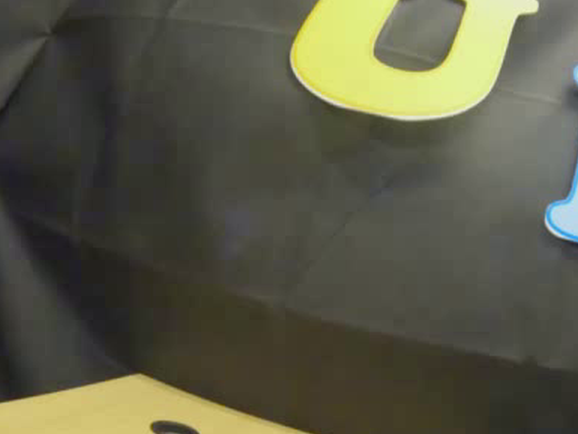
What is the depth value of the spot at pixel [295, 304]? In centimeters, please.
64.3 cm.
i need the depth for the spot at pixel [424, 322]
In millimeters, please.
592 mm.
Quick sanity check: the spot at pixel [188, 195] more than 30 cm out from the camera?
Yes.
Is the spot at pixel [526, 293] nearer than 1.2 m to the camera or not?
Yes.
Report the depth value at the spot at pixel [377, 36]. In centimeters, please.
73.7 cm.
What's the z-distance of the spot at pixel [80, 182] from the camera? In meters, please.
0.756 m.
